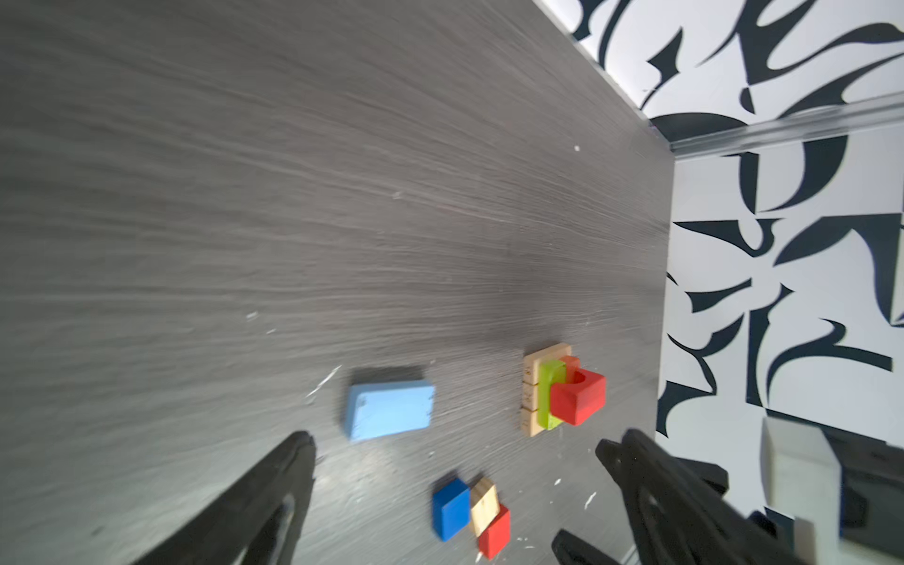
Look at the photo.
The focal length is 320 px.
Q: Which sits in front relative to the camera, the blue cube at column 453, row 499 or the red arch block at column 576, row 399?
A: The blue cube.
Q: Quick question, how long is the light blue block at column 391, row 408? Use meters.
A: About 0.061 m.
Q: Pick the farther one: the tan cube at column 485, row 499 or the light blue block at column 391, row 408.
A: The tan cube.
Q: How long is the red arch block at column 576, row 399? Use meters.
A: About 0.066 m.
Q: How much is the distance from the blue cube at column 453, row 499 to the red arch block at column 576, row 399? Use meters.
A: About 0.135 m.
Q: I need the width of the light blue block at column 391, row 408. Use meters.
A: About 0.032 m.
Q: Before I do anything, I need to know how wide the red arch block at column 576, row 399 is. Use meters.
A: About 0.040 m.
